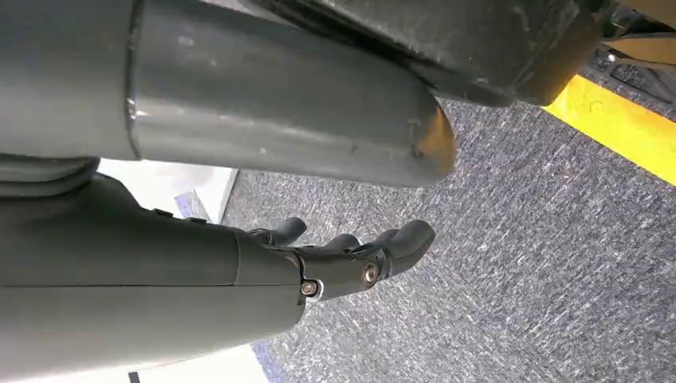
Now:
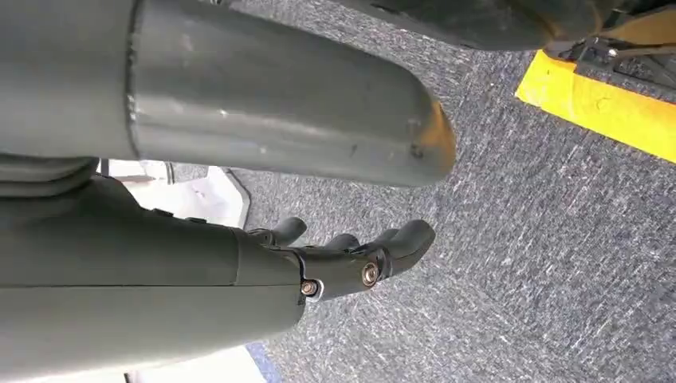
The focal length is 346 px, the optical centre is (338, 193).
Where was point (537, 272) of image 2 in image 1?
[509, 261]
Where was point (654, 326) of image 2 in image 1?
[605, 320]
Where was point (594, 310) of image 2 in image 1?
[555, 301]
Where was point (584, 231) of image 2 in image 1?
[558, 227]
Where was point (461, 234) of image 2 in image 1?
[444, 217]
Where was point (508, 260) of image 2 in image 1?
[484, 246]
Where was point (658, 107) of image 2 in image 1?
[645, 116]
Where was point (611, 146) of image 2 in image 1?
[596, 149]
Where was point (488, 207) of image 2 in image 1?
[472, 194]
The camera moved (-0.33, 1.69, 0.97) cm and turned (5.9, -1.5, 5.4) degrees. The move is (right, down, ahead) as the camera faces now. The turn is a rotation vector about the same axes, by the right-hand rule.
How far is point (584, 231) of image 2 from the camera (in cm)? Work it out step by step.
Match in image 1: (558, 227)
Lens distortion: small
With the camera's turn undone = (558, 227) rotated by (-5.9, 1.5, -5.4) degrees = (578, 242)
Parallax in y = 242 - 231 = 11 px
Pixels from centre = 242 - 193 = 49 px
Depth = (focal length * move down - pixels from centre * move ahead) / parallax = (346 * 1.69 - 49 * 0.97) / 11 = (584.74 - 47.53) / 11 = 537.21 / 11 = 48.8 cm
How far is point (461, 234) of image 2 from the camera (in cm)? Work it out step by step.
Match in image 1: (444, 217)
Lens distortion: small
With the camera's turn undone = (444, 217) rotated by (-5.9, 1.5, -5.4) degrees = (459, 243)
Parallax in y = 243 - 234 = 9 px, too small to triangulate
Depth by eye ≈ 62.8 cm
